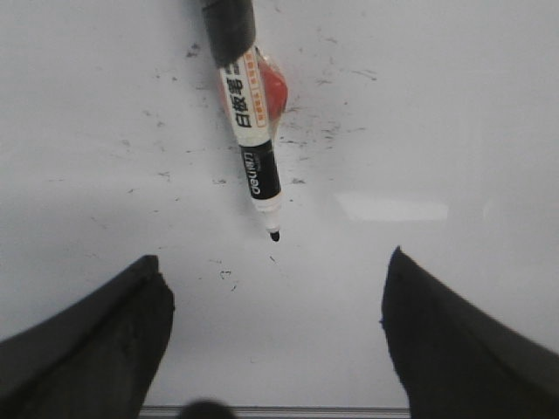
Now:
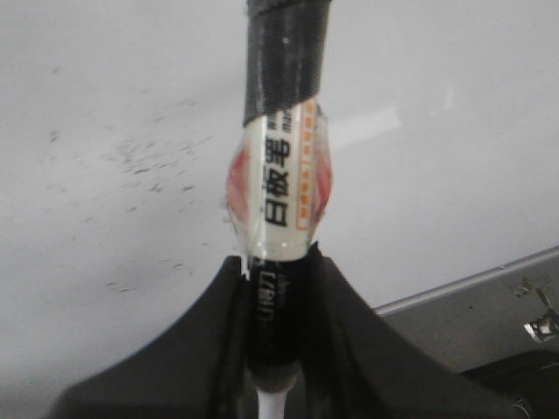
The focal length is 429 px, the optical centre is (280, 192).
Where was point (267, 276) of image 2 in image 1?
moved
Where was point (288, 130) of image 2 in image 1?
moved
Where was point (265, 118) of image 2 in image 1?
moved
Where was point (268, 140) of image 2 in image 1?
moved
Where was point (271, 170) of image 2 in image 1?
moved
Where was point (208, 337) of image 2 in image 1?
on the gripper
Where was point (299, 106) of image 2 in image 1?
moved
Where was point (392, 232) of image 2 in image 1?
hidden
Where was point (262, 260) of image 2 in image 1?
moved
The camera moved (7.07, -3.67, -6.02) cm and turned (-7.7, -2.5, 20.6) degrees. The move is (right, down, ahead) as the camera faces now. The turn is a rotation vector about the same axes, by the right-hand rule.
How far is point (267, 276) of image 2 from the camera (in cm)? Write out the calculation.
Same point in image 1: it moved, so can't triangulate
Depth ≈ 10.2 cm
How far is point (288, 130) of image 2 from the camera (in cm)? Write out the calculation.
Same point in image 1: it moved, so can't triangulate
Depth ≈ 9.7 cm
